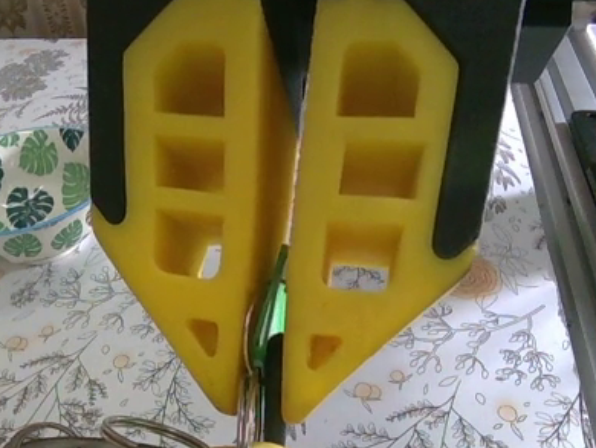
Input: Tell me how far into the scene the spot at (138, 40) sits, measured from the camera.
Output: Its depth is about 3.4 inches.
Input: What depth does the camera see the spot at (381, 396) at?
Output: It's roughly 11.9 inches from the lens.
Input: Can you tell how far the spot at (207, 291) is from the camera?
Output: Approximately 3.5 inches.
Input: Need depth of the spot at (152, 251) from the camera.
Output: It's roughly 3.5 inches from the lens.
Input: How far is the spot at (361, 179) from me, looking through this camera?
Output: It's about 3.6 inches away.
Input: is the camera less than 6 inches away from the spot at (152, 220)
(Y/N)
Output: Y
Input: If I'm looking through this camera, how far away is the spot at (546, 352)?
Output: 12.8 inches, roughly.
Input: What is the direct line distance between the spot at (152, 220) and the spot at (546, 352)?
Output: roughly 11.4 inches
